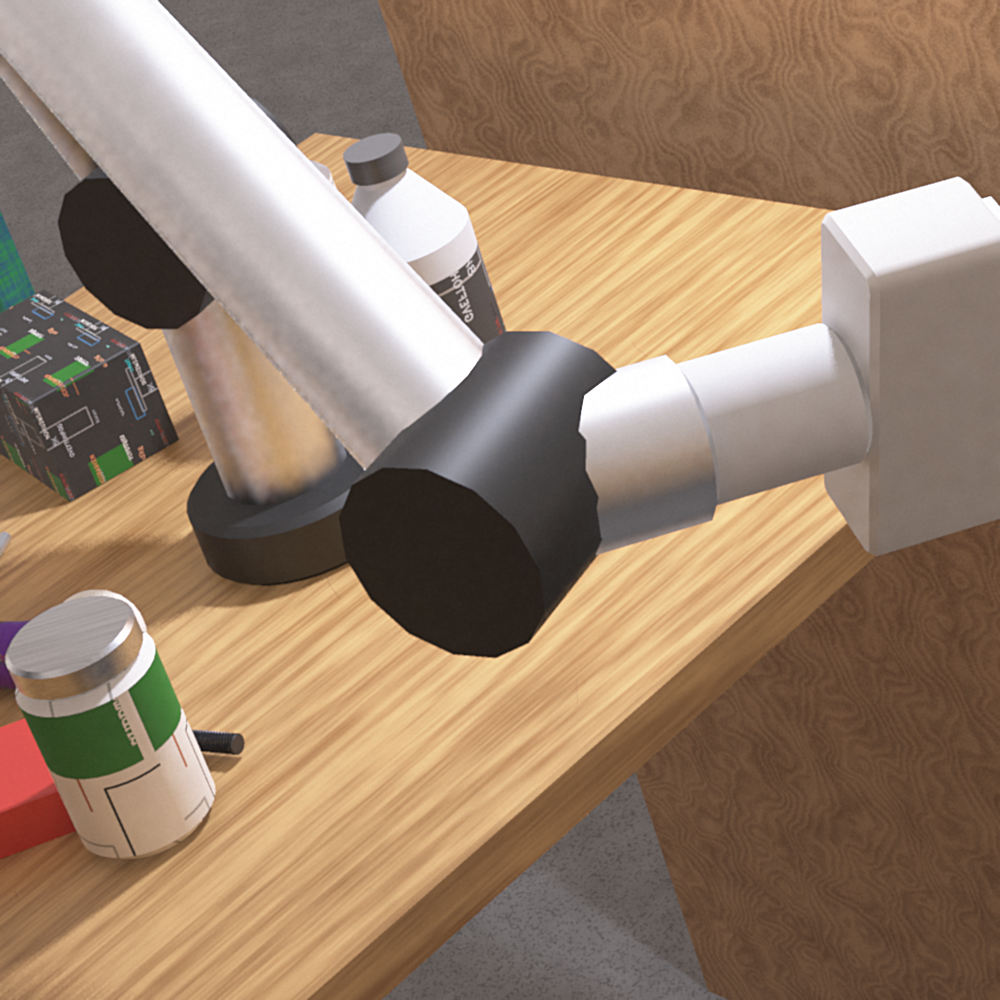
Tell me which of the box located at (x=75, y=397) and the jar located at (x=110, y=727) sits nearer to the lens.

The jar.

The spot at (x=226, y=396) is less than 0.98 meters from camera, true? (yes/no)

No.

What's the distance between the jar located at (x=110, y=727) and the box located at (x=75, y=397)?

0.36 meters.

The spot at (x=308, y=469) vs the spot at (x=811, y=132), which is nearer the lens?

The spot at (x=308, y=469).

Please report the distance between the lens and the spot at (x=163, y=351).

1.64 meters.

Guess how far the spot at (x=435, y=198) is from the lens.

1.39 meters.

